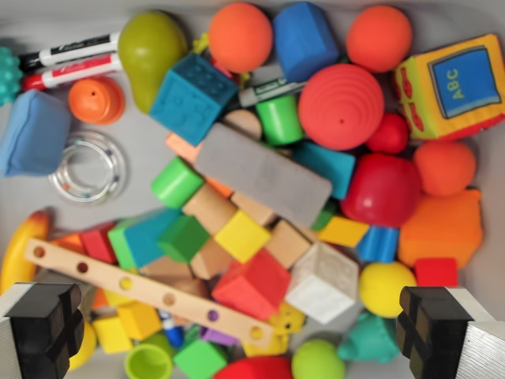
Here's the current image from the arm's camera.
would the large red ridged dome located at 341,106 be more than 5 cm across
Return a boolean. True
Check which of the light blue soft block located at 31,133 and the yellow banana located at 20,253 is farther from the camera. The yellow banana.
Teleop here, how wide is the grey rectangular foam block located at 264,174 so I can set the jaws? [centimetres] 5.1 cm.
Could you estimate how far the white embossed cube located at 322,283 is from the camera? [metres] 0.407 m.
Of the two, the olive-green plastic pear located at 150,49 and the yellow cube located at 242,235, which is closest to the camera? The olive-green plastic pear.
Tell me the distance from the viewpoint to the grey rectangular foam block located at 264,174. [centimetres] 37.4 cm.
